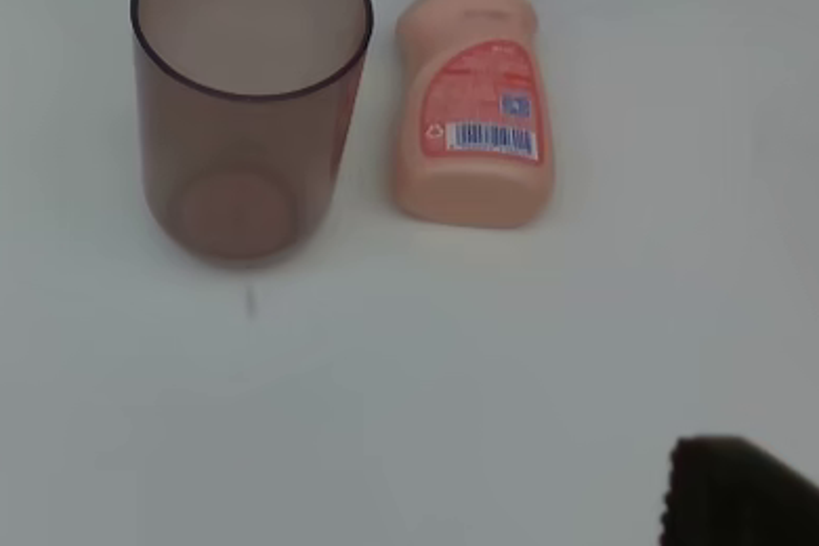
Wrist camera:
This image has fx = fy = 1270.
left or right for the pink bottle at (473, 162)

It's right for the pink bottle at (473, 162).

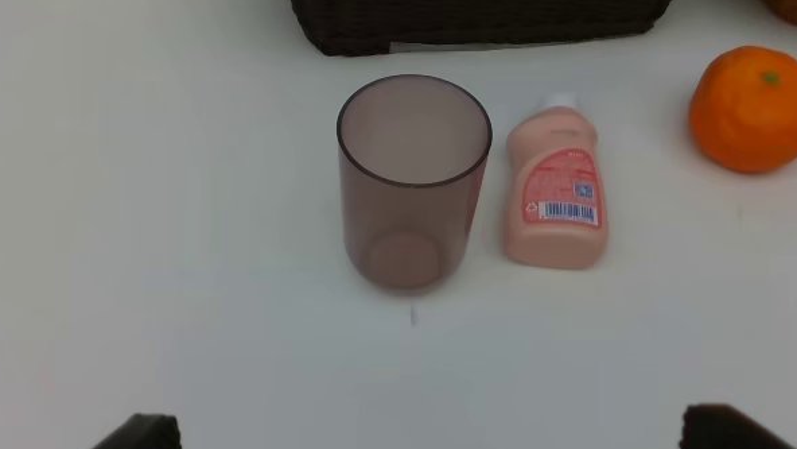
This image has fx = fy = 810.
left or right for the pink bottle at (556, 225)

It's right for the pink bottle at (556, 225).

